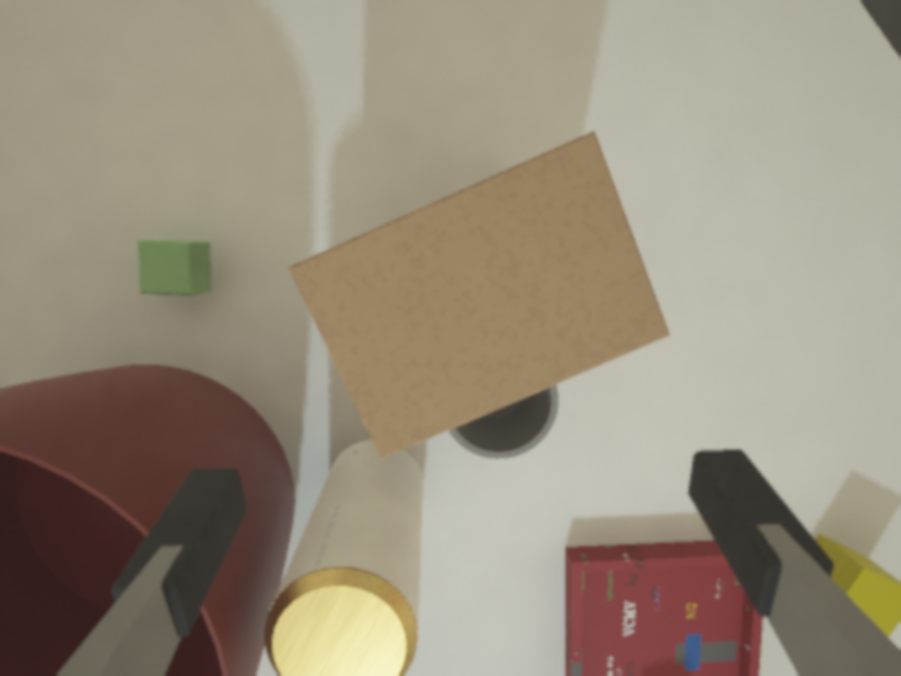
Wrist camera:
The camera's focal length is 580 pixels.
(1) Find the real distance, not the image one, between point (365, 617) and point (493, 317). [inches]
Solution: 4.5
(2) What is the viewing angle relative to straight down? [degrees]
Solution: 10
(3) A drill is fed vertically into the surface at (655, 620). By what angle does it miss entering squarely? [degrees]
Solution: 0
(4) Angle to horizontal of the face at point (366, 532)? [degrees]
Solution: 90
